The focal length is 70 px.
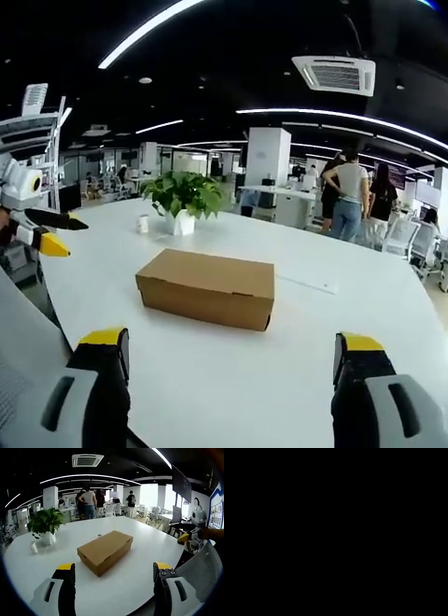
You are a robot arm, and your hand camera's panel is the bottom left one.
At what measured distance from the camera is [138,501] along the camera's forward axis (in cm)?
563.7

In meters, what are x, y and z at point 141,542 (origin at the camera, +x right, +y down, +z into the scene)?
(0.217, 0.091, 0.564)

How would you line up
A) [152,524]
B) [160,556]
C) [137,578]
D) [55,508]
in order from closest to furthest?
[137,578], [160,556], [152,524], [55,508]

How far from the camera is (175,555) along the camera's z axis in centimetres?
39.1

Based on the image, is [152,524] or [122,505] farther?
[122,505]

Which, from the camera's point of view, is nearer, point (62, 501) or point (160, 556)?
point (160, 556)

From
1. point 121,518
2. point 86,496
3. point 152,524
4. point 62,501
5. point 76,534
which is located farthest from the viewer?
point 62,501

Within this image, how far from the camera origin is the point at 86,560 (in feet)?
0.946

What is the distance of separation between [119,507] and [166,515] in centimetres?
215.5

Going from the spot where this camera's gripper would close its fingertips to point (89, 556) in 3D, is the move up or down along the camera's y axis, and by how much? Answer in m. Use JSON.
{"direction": "down", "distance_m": 0.055}

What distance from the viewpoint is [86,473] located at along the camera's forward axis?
3381mm

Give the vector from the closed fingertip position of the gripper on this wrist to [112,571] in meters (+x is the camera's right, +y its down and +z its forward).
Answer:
(-0.009, 0.144, 0.199)

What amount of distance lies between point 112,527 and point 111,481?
6.048 metres

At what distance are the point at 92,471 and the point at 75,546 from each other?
4686 millimetres

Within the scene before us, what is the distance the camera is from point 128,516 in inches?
161.58

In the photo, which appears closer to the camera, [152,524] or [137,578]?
[137,578]

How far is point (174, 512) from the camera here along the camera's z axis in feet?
2.279

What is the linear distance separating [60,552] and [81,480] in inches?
227.62

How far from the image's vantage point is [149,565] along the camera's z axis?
345 millimetres

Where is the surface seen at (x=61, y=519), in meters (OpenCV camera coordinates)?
(-0.463, -0.099, 0.518)

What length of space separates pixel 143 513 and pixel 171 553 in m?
4.725

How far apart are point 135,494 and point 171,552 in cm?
646.2

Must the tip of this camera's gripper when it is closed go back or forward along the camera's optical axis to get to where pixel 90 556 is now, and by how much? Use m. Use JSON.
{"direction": "forward", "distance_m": 0.163}

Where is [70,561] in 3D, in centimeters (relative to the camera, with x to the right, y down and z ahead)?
(-25.9, 17.4, 34.9)

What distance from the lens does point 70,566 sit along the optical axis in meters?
0.084

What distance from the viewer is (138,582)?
0.851 feet

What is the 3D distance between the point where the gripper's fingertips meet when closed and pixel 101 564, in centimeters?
17.1
